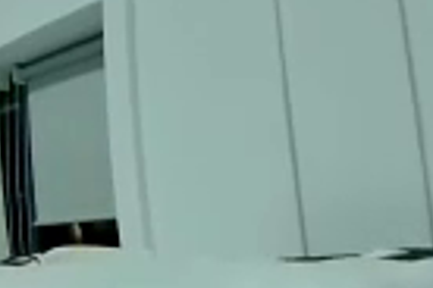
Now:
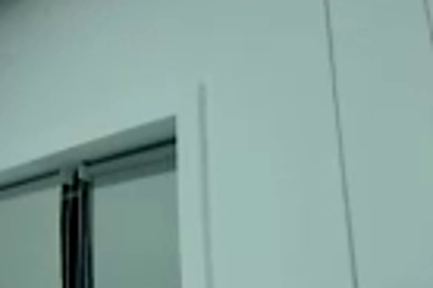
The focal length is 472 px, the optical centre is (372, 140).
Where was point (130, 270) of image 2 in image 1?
[67, 177]
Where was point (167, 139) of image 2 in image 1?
[97, 29]
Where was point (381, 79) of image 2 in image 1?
out of view
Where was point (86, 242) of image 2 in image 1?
[25, 152]
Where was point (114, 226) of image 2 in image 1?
[51, 133]
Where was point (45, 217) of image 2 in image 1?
out of view
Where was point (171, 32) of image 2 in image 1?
out of view
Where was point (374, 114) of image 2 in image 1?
out of view
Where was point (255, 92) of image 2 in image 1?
out of view
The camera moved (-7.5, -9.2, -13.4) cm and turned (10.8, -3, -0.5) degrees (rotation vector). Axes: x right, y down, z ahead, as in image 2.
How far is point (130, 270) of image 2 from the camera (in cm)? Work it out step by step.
In image 1: (67, 177)
Lens distortion: too large to triangulate
Depth by eye ≈ 166.4 cm
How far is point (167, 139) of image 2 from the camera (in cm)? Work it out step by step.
In image 1: (97, 29)
Lens distortion: too large to triangulate
Depth by eye ≈ 165.9 cm
